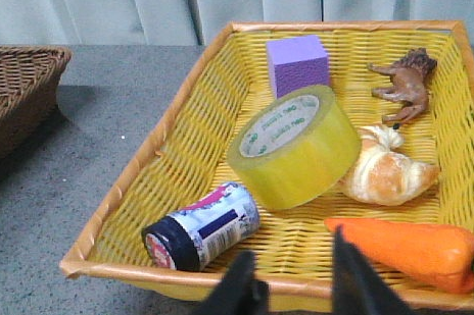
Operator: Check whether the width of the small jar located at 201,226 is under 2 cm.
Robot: No
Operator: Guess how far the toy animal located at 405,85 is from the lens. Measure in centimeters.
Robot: ~54.1 cm
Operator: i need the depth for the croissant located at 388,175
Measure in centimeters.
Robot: ~41.4 cm
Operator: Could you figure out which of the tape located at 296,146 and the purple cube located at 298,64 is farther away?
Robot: The purple cube
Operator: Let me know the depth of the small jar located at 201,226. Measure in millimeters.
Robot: ~369 mm
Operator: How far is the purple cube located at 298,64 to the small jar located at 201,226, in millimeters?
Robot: ~236 mm
